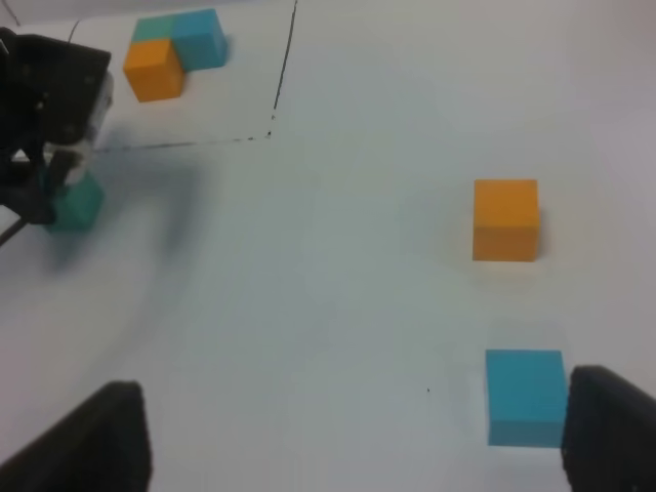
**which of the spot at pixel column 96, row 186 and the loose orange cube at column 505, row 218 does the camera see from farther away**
spot at pixel column 96, row 186

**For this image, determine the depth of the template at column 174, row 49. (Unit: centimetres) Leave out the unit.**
53.6

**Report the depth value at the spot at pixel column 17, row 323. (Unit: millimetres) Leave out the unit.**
424

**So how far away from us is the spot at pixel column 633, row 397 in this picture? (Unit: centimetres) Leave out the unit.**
10.2

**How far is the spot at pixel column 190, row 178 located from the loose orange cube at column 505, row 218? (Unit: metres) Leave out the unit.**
0.245

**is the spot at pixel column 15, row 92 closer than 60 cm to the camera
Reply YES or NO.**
YES

